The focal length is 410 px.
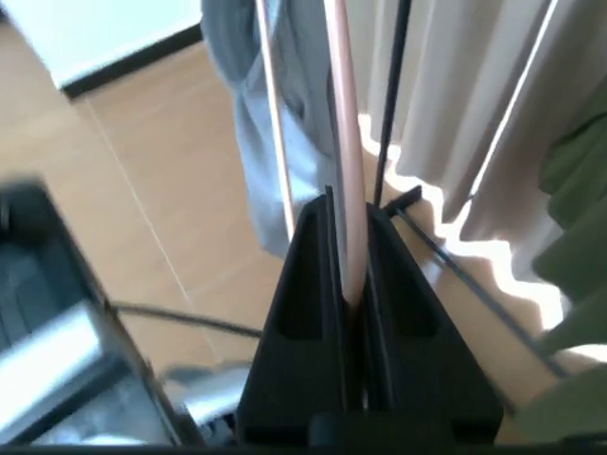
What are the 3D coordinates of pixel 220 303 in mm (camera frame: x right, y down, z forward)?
(-236, 219, 1189)

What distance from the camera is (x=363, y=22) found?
3.411 ft

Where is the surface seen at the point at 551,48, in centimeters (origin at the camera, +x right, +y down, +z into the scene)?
(37.7, -27.2, 61.2)

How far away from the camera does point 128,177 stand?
4.766 feet

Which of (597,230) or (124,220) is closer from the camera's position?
(597,230)

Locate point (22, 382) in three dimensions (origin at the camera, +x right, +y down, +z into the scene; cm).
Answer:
(-25.2, 13.9, 37.2)

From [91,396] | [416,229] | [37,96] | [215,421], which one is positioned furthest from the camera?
[37,96]

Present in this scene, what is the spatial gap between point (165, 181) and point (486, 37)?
1078 mm

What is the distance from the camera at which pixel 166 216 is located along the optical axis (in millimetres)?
1355

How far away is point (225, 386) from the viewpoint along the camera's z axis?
830 millimetres

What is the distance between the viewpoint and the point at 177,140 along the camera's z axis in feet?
4.925

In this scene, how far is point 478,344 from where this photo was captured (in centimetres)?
103.7

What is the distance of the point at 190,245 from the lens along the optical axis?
129.4 cm

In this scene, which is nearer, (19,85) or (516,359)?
(516,359)

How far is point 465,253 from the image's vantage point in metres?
1.150

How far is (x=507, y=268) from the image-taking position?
3.630 feet

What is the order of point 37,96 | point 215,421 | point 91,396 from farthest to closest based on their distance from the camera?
point 37,96 > point 215,421 > point 91,396

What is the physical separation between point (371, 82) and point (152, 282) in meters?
0.869

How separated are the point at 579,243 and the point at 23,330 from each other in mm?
628

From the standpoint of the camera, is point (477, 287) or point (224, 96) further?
point (224, 96)

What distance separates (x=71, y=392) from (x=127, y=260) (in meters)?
0.996

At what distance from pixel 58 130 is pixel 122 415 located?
1551 mm

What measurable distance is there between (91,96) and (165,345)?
1.098 metres
